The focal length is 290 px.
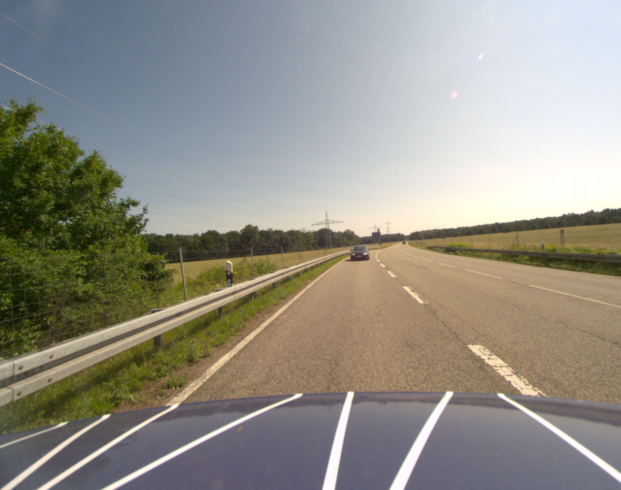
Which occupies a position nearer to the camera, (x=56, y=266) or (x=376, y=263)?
(x=56, y=266)

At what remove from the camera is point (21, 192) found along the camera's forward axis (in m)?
6.83

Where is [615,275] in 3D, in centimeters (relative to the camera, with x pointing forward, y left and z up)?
(977, -1198, -122)

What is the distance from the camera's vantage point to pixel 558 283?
9715 millimetres

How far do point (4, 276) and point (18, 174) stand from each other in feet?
6.58

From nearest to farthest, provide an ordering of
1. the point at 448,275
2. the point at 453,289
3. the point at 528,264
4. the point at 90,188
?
the point at 90,188 → the point at 453,289 → the point at 448,275 → the point at 528,264

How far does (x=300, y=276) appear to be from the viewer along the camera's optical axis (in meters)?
14.2

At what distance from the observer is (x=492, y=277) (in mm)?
12070

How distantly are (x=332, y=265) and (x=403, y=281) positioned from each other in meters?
10.1

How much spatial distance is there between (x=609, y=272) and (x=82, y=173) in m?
18.4

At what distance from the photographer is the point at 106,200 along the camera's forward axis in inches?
345

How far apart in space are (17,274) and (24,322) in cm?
93

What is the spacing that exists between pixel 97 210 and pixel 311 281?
781cm

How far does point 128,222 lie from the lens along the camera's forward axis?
9.66 metres

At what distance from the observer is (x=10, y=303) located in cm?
574

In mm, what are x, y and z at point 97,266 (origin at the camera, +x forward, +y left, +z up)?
(7614, 4821, -506)

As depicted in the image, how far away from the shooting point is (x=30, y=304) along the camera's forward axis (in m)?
6.14

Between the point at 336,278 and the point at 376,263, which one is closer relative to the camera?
the point at 336,278

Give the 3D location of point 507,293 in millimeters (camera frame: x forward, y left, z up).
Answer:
(8284, -6209, -1524)

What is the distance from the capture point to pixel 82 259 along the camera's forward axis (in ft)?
23.6

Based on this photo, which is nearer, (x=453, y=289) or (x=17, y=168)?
(x=17, y=168)

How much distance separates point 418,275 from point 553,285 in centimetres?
574

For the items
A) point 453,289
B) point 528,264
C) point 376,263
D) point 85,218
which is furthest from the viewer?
point 376,263
